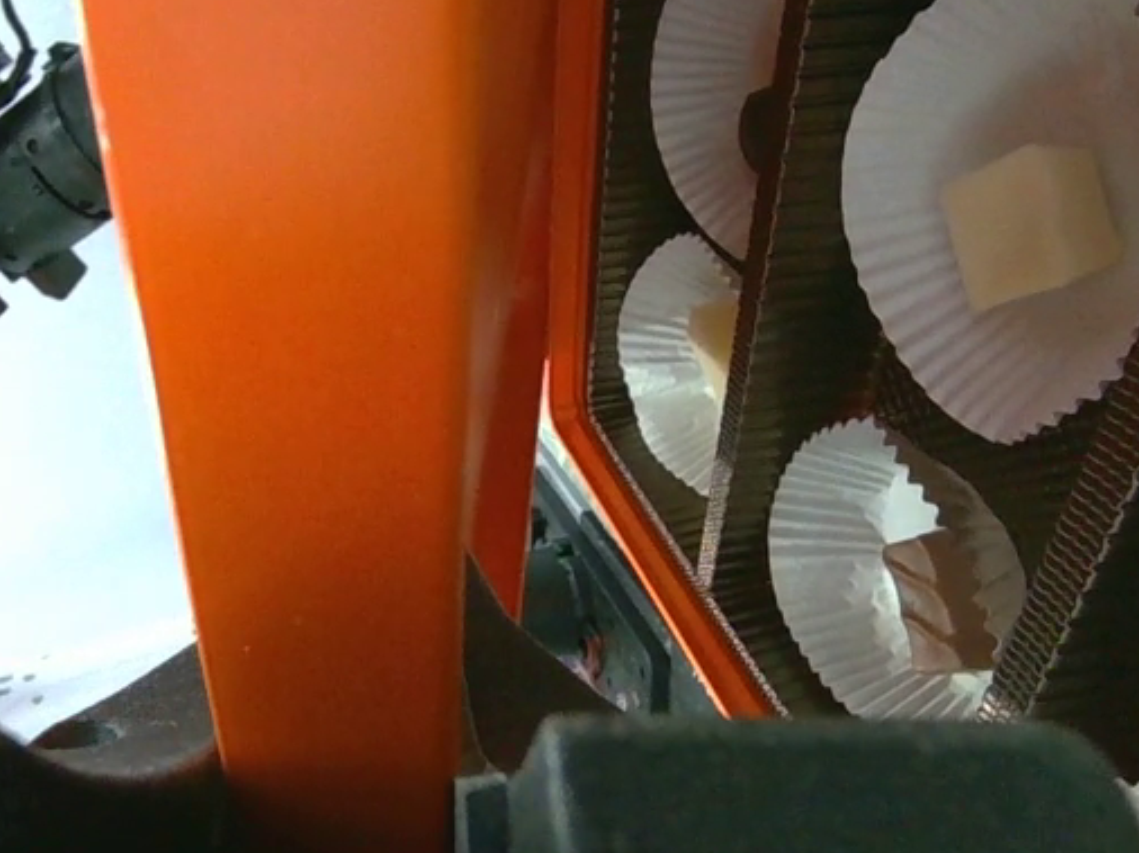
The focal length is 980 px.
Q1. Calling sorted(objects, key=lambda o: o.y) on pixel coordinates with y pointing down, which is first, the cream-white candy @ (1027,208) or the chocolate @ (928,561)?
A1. the cream-white candy

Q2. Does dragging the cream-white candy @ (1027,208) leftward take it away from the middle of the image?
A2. no

